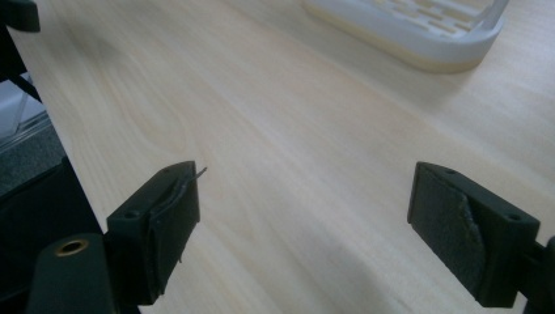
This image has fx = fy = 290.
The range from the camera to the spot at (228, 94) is 211 mm.
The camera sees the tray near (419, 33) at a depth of 190 mm.
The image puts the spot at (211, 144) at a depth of 186 mm.
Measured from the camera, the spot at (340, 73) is 211 mm away.
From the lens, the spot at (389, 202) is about 153 mm away.
